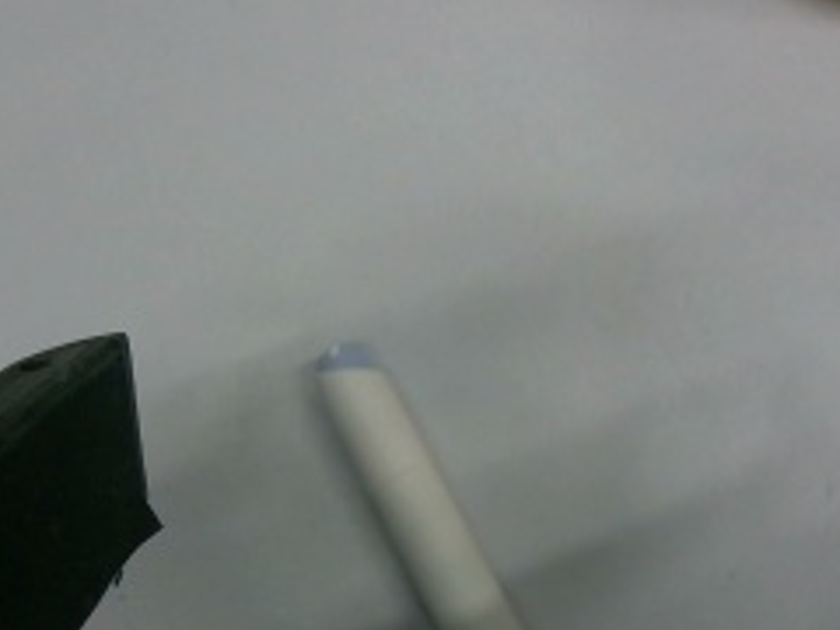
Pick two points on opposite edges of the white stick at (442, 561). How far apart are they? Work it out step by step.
True span ≈ 1.4 cm
Edge pixels: (407, 579), (479, 543)
Apparent span = √((479 - 407)² + (579 - 543)²) = 80 px
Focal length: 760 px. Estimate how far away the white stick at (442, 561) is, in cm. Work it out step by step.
Distance from the camera = focal length · true span / apparent span = 760 · 1.4 / 80 = 13.3 cm
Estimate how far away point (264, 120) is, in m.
0.179
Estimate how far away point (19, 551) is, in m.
0.066
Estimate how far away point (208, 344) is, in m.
0.158
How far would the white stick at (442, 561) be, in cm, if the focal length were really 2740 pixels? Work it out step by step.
Distance from the camera = focal length · true span / apparent span = 2740 · 1.4 / 80 = 47.9 cm
